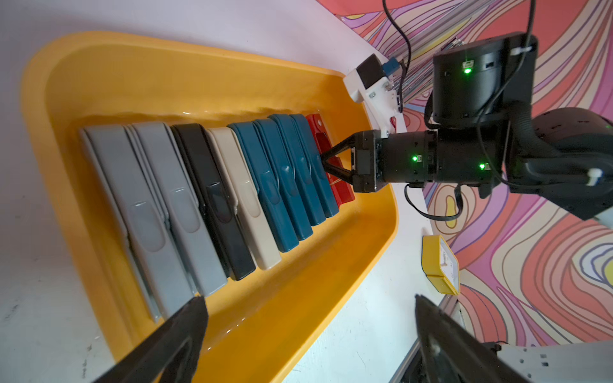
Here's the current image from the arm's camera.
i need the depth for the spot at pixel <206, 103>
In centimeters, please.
About 22.9 cm.
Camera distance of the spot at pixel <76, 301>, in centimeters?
About 14.5 cm.
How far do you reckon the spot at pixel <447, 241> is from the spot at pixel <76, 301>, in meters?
About 0.802 m.
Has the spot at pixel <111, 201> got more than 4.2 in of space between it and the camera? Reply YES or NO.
YES.
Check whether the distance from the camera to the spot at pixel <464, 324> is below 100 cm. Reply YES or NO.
YES.
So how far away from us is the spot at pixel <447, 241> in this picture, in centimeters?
About 67.1 cm.
